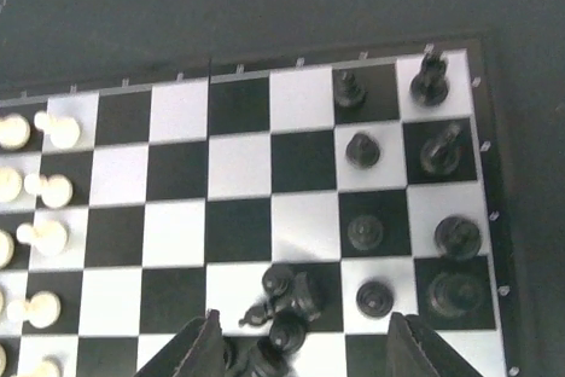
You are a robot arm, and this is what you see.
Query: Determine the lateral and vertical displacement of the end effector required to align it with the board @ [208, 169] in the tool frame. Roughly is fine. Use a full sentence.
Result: Aligning the claw with the board @ [208, 169] in the end effector's frame takes 46 millimeters left and 28 millimeters down.
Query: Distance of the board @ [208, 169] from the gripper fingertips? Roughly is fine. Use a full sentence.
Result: The board @ [208, 169] lies roughly 150 millimeters from the fingertips.
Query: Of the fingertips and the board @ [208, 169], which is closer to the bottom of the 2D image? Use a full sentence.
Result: The fingertips are closer to the bottom edge than the board @ [208, 169].
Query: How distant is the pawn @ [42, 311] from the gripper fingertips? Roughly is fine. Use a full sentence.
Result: From the end effector fingertips to the pawn @ [42, 311] it is 180 millimeters.
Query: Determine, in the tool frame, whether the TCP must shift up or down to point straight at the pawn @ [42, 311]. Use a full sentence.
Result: To aim directly at the pawn @ [42, 311], the end effector must shift, in its own frame, down.
